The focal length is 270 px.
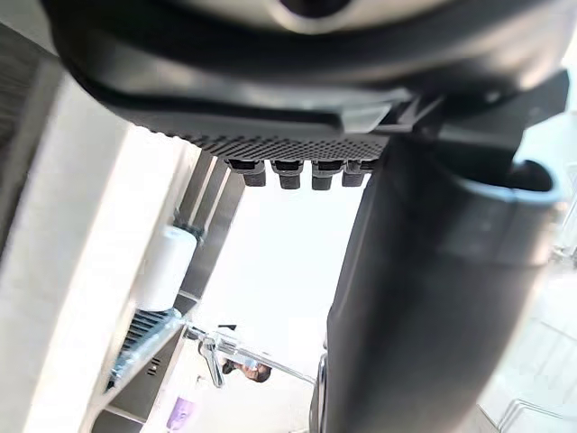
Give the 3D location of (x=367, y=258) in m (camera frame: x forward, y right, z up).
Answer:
(0.056, 0.014, -0.006)

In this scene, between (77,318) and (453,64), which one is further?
(77,318)

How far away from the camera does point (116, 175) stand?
201 mm

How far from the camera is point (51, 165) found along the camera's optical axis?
0.635 ft

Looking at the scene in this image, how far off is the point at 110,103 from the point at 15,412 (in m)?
0.316

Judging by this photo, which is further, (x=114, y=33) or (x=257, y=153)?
(x=257, y=153)

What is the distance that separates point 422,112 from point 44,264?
0.886ft

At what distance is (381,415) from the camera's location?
61mm

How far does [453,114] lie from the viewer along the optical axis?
0.146ft

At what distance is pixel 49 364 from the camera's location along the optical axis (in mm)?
212

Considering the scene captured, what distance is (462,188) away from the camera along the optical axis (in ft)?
0.133

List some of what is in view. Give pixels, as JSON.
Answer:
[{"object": "cup", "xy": [165, 267]}]

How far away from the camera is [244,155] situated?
0.296 ft

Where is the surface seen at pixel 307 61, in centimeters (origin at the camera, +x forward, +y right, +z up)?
(4.2, 0.1, 2.6)

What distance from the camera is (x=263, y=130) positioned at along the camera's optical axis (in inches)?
2.36

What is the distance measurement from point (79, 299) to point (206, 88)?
0.812 feet

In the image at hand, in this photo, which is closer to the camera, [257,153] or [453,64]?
[453,64]

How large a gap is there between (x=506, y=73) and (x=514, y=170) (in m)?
0.016
